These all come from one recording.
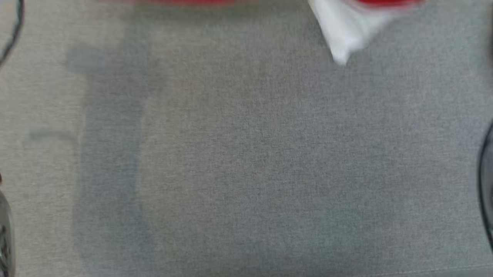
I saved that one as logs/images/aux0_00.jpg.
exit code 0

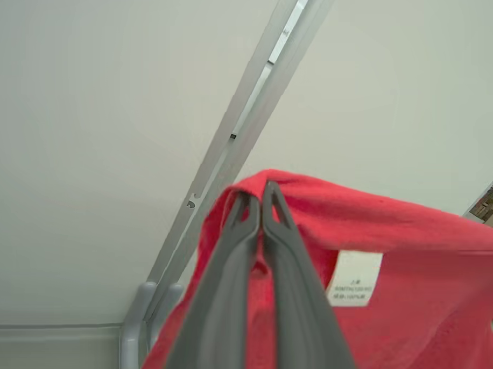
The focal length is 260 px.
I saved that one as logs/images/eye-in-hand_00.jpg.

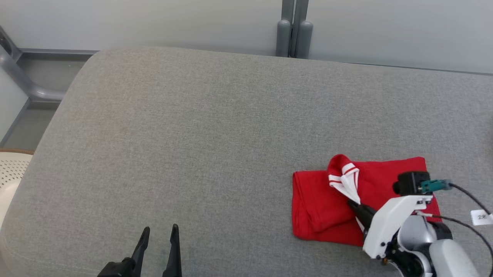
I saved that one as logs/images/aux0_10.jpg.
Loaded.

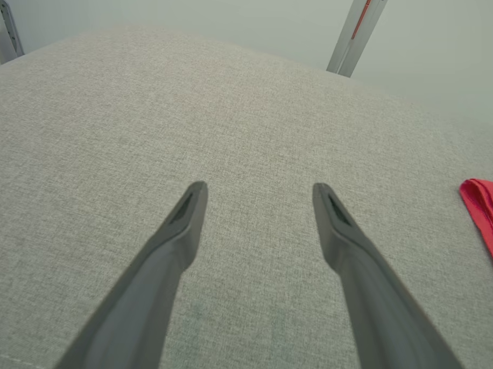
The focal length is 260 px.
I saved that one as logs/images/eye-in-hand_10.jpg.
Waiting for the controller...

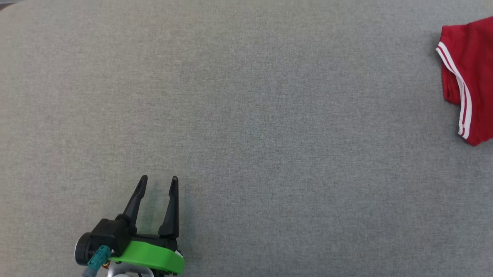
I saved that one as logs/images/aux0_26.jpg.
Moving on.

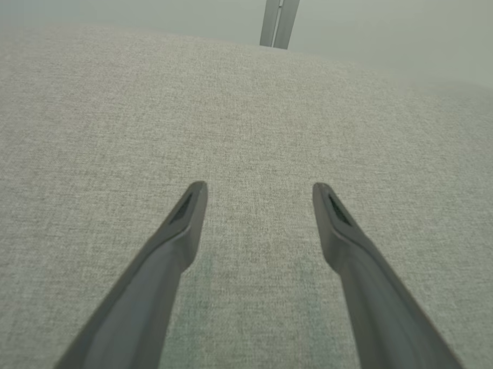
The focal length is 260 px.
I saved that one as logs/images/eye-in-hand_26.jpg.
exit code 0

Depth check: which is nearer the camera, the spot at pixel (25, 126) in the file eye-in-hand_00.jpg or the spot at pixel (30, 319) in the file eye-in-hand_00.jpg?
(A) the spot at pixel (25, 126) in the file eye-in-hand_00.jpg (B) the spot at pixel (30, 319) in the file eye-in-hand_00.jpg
A

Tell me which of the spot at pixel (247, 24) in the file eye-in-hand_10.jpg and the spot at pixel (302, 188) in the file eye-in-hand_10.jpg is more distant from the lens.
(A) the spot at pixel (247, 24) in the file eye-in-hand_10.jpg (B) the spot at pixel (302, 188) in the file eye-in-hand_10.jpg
A

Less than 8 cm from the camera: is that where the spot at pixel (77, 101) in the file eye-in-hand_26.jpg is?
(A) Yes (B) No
B

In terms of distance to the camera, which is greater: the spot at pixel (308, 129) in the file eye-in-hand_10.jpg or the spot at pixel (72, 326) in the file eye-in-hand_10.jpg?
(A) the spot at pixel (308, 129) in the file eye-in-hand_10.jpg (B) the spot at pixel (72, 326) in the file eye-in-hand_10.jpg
A

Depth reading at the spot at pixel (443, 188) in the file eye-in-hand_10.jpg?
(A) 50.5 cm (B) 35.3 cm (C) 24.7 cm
C

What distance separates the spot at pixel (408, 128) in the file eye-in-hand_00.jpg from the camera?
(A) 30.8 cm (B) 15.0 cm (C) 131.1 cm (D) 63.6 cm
D

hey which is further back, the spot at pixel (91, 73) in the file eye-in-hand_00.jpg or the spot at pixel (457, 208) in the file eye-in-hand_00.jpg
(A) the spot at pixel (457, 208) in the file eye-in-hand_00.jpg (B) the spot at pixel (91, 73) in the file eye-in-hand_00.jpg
A

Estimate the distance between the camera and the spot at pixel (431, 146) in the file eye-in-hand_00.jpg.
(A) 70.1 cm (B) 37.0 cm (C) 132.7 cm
A

